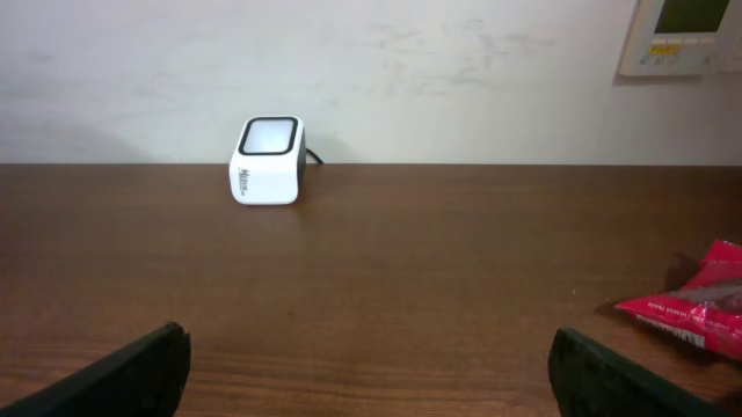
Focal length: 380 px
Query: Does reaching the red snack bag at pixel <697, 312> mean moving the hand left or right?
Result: right
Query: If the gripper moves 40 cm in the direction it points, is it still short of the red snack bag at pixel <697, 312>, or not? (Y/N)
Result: N
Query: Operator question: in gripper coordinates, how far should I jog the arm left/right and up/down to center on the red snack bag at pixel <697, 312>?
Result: right 24.0 cm; down 11.1 cm
